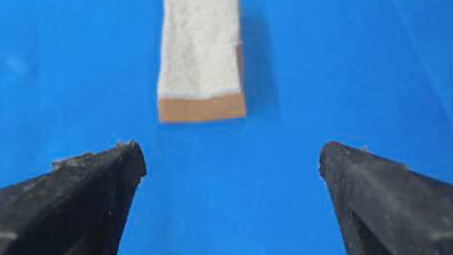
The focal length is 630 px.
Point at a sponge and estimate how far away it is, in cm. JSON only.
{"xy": [201, 66], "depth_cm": 42.5}
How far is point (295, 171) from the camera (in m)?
0.398
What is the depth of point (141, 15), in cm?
48.4
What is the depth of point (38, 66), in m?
0.455
